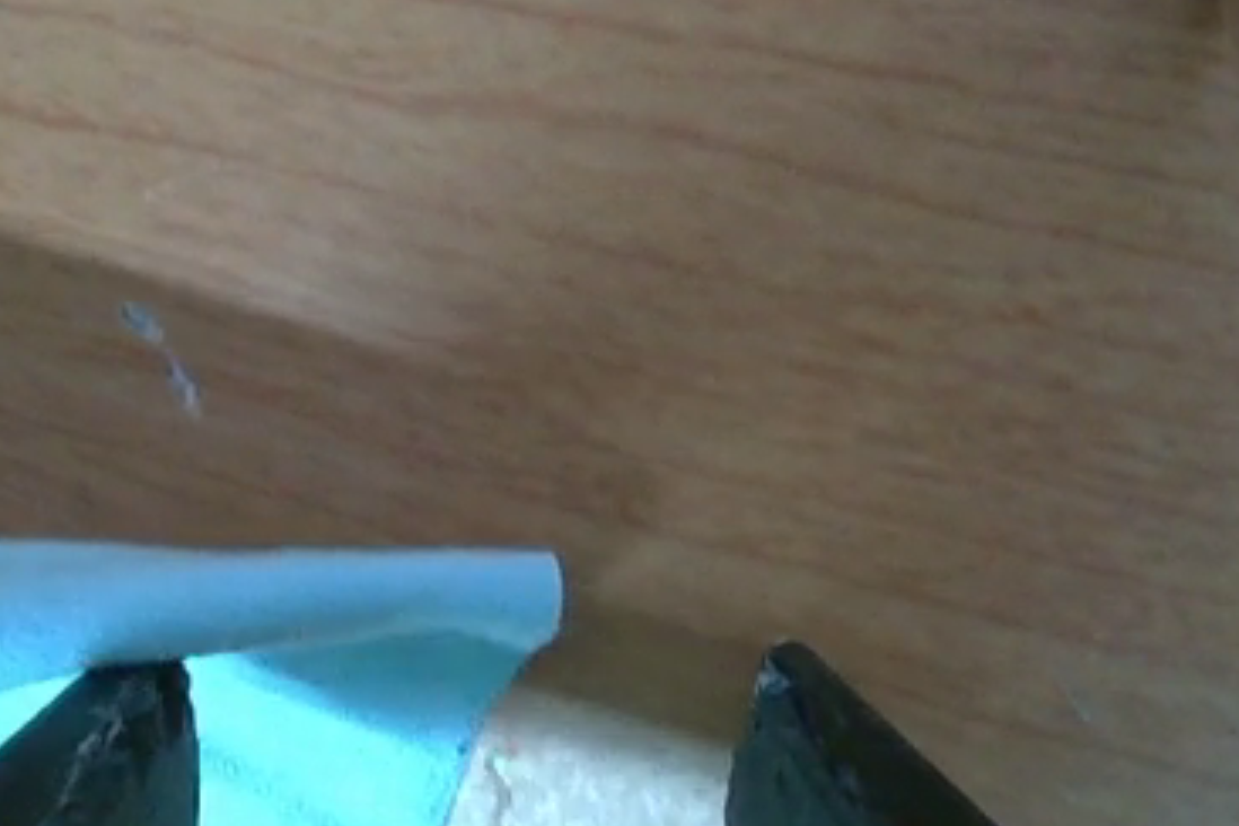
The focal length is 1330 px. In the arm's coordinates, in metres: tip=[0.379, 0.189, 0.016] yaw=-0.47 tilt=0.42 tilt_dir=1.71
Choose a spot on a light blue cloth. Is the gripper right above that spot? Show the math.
Light blue cloth: at (333, 746)
Going straight down, the gripper lands at: (481, 657)
Offset right in the picture ≈ -0.012 m
Offset up in the picture ≈ -0.009 m
Picture right, in the arm's axes = (cos(yaw), sin(yaw)) = (cos(-0.47), sin(-0.47)) = (0.892, -0.453)
Picture up, in the arm's axes = (-sin(yaw), cos(yaw)) = (0.453, 0.892)
Move = offset right × picture right + offset up × picture up = -0.012 × (0.892, -0.453) + (-0.009) × (0.453, 0.892) = (-0.015, -0.003) m
New position = tip + move = (0.379, 0.189) + (-0.015, -0.003) = (0.364, 0.186) m
Length of the move = √((-0.015)² + (-0.003)²) = 0.015 m
Lined up (within 0.02 m)? 0.015 < 0.02, so yes
